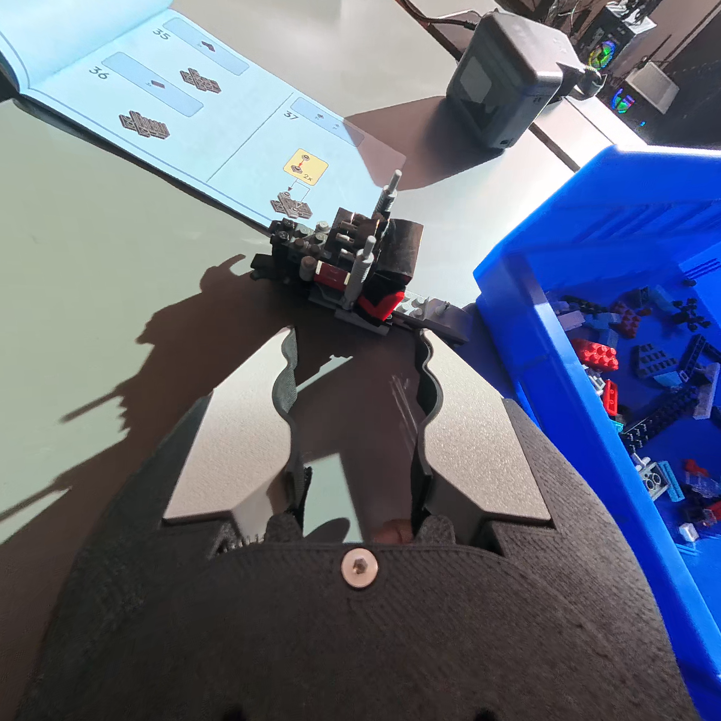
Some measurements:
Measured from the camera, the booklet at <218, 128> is 7.7 inches away.
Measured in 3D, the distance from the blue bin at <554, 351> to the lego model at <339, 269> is 4.4 inches.
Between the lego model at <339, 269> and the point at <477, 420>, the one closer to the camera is the point at <477, 420>.
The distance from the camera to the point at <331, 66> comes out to 9.9 inches.
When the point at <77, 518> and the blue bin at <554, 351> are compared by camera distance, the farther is the blue bin at <554, 351>.
